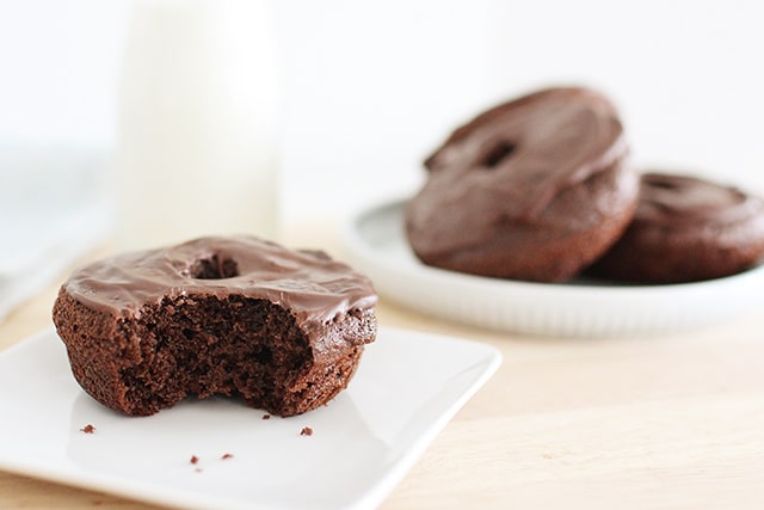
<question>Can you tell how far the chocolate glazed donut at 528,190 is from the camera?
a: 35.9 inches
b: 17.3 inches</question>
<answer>b</answer>
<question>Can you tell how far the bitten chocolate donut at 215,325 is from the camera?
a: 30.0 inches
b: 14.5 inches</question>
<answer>b</answer>
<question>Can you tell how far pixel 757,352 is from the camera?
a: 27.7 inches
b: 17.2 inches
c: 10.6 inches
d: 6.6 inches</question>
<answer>b</answer>
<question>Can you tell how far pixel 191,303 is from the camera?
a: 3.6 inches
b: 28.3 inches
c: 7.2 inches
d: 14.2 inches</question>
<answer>d</answer>
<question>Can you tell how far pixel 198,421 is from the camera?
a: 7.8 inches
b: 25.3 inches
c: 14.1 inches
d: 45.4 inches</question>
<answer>c</answer>
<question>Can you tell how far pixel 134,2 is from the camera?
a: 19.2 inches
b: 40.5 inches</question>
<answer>a</answer>
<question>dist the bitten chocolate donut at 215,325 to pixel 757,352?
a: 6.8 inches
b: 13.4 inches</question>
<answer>a</answer>
